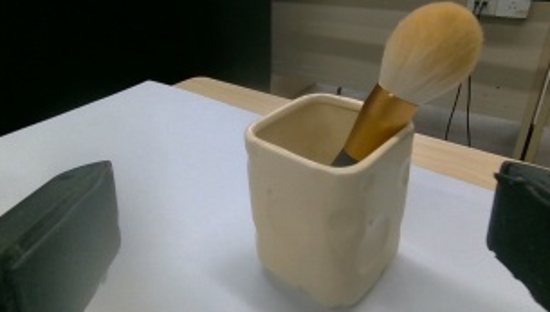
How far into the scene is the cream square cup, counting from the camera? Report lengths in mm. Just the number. 198
